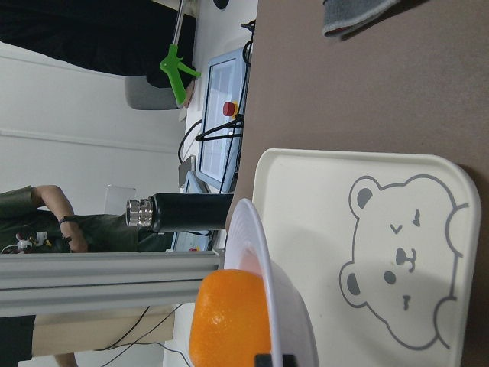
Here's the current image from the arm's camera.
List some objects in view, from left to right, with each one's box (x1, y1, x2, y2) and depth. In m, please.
1. black bottle: [126, 193, 233, 232]; 0.554 m
2. green grabber tool: [160, 0, 201, 105]; 0.956 m
3. orange fruit: [189, 269, 271, 367]; 0.168 m
4. red emergency stop button: [223, 102, 238, 117]; 0.660 m
5. white bear tray: [253, 149, 481, 367]; 0.252 m

